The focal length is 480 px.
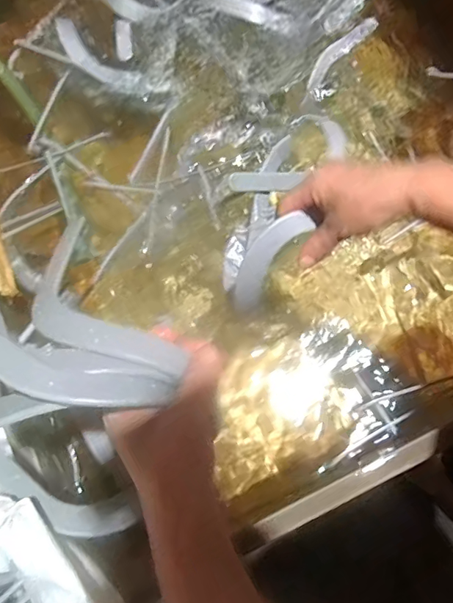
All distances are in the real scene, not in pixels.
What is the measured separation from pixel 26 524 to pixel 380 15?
0.76 m

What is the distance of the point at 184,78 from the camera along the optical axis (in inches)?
26.21

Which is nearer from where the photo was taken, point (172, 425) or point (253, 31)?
point (172, 425)

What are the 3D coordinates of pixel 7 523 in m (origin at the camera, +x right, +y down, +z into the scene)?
(-0.150, 0.152, 0.331)

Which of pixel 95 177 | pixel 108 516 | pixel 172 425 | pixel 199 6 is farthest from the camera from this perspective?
pixel 199 6

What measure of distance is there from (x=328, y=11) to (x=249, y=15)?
4.35 inches

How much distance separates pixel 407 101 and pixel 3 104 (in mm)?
630

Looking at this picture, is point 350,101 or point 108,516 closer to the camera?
point 108,516

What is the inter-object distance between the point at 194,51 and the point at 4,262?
0.39 metres

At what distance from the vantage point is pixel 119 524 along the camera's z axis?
14.49 inches

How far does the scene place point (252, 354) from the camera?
0.69 metres

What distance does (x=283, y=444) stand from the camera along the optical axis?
0.68m

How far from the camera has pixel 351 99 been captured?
66.9 centimetres

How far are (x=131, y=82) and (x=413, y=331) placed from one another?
534mm

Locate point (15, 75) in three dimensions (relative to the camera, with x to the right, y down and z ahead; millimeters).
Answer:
(-292, -312, 675)

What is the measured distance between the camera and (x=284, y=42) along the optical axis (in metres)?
0.69

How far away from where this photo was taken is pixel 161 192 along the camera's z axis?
62.6 centimetres

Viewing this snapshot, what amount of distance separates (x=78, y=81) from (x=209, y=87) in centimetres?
20.4

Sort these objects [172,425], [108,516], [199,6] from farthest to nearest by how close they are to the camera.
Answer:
1. [199,6]
2. [108,516]
3. [172,425]

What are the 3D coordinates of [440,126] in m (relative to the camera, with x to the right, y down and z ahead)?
(0.310, -0.253, 0.696)

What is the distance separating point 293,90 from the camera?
65.8 cm

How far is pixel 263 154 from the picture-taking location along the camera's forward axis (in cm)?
64.5
